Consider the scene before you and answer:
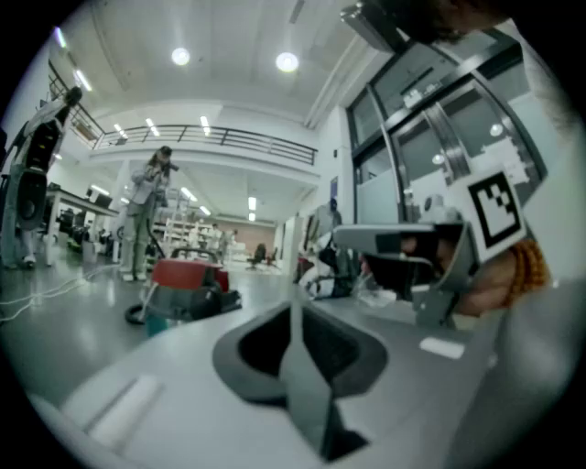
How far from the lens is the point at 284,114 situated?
3475mm

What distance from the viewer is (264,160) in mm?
2979

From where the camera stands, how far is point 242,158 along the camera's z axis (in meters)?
2.919

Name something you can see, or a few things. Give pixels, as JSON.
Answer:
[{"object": "likely vacuum cleaner", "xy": [188, 284]}]

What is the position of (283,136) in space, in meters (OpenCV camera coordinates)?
(-0.305, -2.844, 3.480)

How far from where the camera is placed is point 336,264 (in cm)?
194.8

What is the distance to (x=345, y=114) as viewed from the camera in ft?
8.788

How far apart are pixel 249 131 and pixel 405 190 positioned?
12.823ft

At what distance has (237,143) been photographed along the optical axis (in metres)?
3.120

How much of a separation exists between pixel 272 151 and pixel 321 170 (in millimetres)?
1429

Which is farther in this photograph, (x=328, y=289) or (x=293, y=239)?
(x=293, y=239)

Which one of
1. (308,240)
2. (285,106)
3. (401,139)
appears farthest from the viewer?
(285,106)

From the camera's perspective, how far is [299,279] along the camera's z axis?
2.210 meters

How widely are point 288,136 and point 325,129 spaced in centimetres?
106.6

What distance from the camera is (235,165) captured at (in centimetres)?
290.0

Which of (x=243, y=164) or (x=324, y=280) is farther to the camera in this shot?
(x=243, y=164)

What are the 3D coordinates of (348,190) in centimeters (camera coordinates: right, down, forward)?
(99.3, -80.9, 235.4)

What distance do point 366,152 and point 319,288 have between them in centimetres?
248.0
